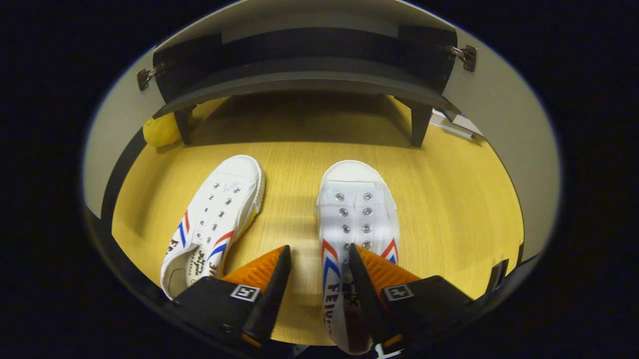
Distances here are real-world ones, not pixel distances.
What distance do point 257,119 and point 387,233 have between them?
29.6cm

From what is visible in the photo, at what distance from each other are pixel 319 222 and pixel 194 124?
0.39m

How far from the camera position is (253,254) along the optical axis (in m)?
0.14

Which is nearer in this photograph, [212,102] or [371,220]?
[371,220]

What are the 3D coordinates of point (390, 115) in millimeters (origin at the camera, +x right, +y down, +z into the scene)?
(148, -165, 290)

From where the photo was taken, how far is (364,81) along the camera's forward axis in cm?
13.9

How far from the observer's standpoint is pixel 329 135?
0.24m

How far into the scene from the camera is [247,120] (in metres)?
0.27

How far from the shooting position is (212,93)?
0.14 m

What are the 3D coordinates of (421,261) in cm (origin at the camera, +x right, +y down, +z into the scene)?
(11.6, 10.2, 13.8)

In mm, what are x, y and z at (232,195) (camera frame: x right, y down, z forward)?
(-92, 14, 147)

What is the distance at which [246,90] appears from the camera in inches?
5.59

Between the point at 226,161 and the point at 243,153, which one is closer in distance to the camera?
the point at 226,161

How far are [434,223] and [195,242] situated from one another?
0.28 metres

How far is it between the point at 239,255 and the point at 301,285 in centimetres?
7.6

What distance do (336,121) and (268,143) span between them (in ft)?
0.41

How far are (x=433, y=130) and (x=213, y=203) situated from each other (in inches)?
16.63

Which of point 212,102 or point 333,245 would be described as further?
point 212,102

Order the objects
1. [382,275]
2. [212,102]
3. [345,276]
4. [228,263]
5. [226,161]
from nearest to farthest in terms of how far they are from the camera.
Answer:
[382,275] < [345,276] < [228,263] < [226,161] < [212,102]

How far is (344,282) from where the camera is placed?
10.9 centimetres

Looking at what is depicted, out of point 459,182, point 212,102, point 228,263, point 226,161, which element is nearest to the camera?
point 228,263

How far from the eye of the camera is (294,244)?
0.15 meters

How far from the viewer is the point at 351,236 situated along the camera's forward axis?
13.2cm
